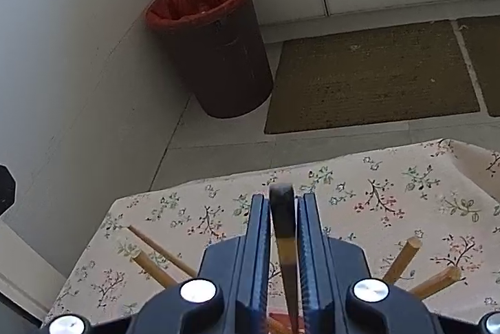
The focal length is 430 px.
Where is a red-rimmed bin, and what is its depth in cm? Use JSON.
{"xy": [203, 21], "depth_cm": 87.0}
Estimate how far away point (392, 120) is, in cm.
90.9
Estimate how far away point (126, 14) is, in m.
0.924
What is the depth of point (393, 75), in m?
1.024
